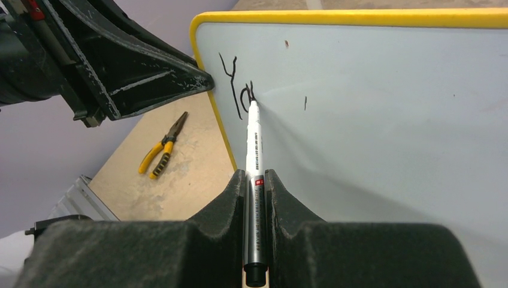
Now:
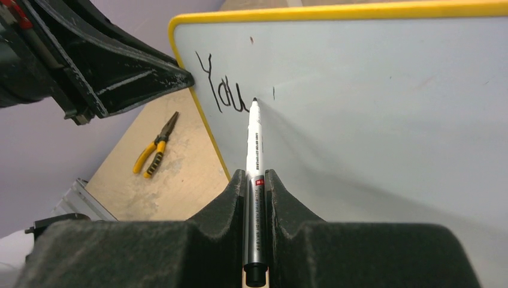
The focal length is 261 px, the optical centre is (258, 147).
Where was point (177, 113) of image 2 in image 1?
[186, 113]
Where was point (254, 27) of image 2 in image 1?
[291, 30]
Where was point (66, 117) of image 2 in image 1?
[75, 118]
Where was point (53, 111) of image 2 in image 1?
[60, 105]
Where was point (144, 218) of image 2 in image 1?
[146, 219]
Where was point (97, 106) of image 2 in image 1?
[110, 107]
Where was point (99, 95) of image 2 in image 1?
[112, 96]
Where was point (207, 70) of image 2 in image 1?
[230, 73]
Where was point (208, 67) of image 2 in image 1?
[232, 70]
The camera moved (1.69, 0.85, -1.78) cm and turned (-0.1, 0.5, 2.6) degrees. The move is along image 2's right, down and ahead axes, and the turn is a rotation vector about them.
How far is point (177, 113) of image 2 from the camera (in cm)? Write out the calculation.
Match in image 1: (186, 113)
Lens distortion: small
Without the rotation = (186, 113) rotated by (0.1, -0.5, -2.6) degrees = (182, 116)
Disparity in x = 182 - 177 = 5 px, too small to triangulate
Estimated depth ≈ 59.5 cm
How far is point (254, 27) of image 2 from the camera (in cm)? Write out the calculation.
Match in image 1: (291, 30)
Lens distortion: small
Without the rotation = (291, 30) rotated by (0.1, -0.5, -2.6) degrees = (283, 28)
Disparity in x = 283 - 254 = 29 px
Pixels from centre = 283 - 258 = 25 px
Depth = (focal length * move right - pixels from centre * move ahead) / disparity = (261 * 1.69 - 25 * (-1.78)) / 29 = (441.09 - (-44.5)) / 29 = 485.59 / 29 = 16.7 cm
